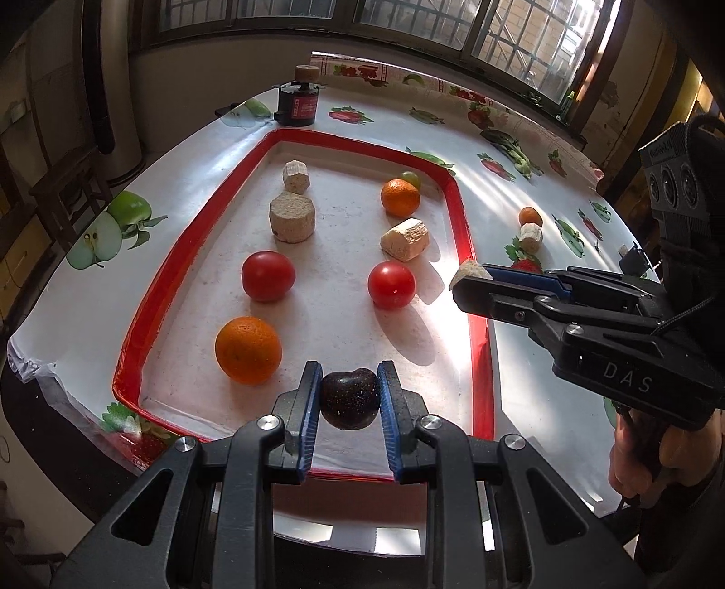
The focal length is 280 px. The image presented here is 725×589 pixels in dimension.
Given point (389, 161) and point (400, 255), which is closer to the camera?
point (400, 255)

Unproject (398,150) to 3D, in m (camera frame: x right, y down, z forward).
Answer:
(0.071, -0.206, 0.347)

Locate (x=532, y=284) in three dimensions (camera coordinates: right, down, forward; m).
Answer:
(0.101, -0.007, 0.129)

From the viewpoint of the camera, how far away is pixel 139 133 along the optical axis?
133.0cm

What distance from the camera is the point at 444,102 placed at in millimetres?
506

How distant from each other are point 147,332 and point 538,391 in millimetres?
280

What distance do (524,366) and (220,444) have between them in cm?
21.7

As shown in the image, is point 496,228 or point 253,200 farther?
point 496,228

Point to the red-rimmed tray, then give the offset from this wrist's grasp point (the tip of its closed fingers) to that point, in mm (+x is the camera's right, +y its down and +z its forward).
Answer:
(154, 311), offset (-114, -26, 5)

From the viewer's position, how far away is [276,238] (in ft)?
0.685

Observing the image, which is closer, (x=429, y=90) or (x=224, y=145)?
(x=224, y=145)

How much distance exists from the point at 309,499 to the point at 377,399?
0.067 m

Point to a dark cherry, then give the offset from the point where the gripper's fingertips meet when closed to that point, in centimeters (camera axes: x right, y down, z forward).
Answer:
[348,398], offset (0.1, 0.5, -2.5)

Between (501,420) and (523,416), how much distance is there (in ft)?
0.078

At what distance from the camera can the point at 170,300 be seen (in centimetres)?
15.0

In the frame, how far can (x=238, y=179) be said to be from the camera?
8.41 inches

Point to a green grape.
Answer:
[411,177]

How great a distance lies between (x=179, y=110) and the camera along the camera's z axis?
122.6 centimetres

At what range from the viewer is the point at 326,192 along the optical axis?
0.827ft

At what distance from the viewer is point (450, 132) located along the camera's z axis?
0.455 metres
